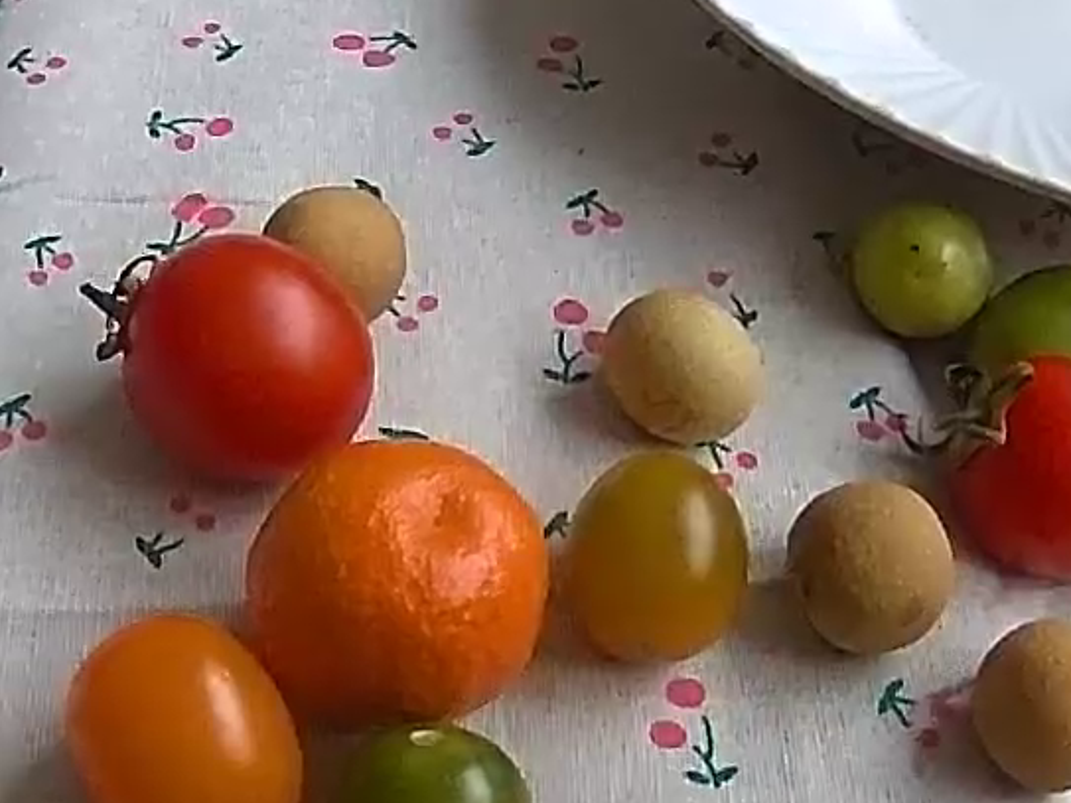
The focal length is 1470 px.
- If you put the small fruit at (868,551) next to the orange at (397,577) on a table, which would be longer?
[A] the orange
[B] the small fruit
- [A]
- what's the camera-frame offset from the red tomato at (1054,488) to the orange at (397,577) (left/right, up/down, forward/back)?
[A] left by 0.108 m; down by 0.015 m; back by 0.024 m
[B] right by 0.108 m; down by 0.015 m; back by 0.024 m
- [A]
- Tell me: right or left, which way does the small fruit at (868,551) have to move to be centred across the width of the photo?
[A] left
[B] right
- [A]
